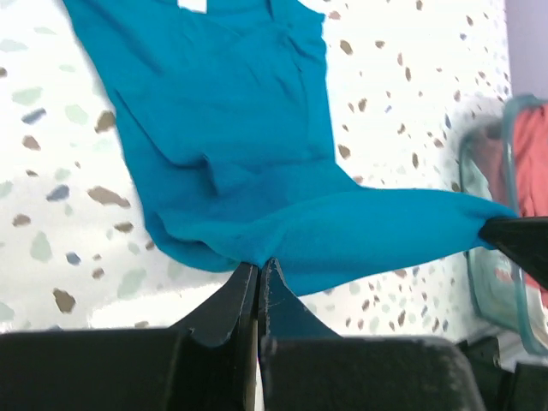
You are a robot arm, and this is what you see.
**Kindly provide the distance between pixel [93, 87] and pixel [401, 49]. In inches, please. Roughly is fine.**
~15 in

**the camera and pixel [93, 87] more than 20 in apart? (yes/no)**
no

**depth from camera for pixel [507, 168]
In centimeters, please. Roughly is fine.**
~44 cm

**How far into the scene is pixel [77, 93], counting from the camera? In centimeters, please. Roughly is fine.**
~25 cm

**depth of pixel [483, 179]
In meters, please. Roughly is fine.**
~0.48 m

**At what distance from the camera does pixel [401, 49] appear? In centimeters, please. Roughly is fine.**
~45 cm

